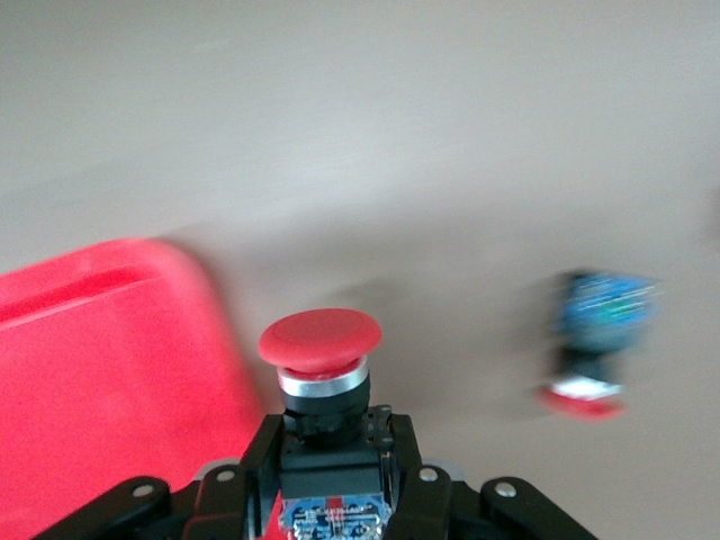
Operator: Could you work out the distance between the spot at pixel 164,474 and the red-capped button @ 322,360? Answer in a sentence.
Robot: I get 19.1 centimetres.
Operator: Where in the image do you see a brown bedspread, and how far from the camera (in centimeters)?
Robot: No brown bedspread in view, so I can't say.
